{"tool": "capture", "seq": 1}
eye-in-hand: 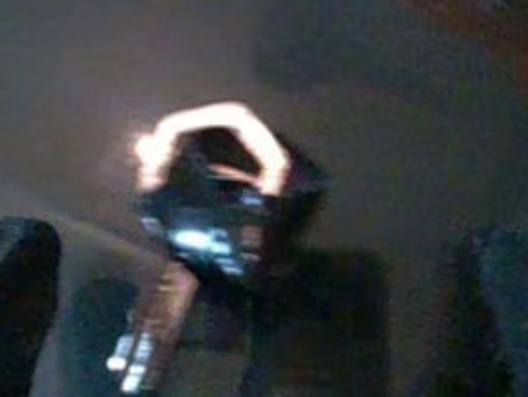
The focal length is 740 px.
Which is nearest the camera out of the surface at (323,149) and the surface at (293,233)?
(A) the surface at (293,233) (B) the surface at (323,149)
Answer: (A) the surface at (293,233)
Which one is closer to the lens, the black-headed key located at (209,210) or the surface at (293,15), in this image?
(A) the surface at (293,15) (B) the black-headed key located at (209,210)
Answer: (B) the black-headed key located at (209,210)
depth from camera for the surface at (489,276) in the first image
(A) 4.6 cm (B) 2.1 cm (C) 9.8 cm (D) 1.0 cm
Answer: (C) 9.8 cm
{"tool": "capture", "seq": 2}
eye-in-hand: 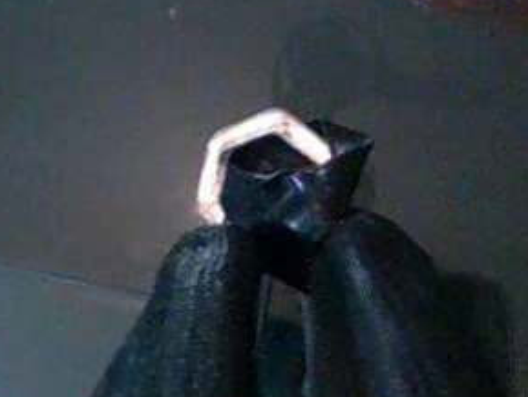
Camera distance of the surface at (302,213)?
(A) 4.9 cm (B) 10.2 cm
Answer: (B) 10.2 cm
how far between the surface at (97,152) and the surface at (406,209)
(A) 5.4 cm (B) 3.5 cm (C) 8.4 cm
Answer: (A) 5.4 cm
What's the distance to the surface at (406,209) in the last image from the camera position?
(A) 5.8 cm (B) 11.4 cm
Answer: (B) 11.4 cm
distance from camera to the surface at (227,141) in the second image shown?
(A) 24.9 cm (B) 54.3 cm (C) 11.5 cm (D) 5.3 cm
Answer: (C) 11.5 cm
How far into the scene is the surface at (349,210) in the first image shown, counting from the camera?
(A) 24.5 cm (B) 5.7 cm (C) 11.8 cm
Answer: (C) 11.8 cm
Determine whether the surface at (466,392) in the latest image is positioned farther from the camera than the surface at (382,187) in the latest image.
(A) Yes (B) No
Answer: (B) No
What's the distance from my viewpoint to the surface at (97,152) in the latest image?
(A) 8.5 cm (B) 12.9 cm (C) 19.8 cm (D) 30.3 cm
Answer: (B) 12.9 cm
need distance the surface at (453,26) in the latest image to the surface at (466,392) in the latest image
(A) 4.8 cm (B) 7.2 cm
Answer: (B) 7.2 cm
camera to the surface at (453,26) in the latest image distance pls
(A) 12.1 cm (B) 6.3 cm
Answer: (A) 12.1 cm
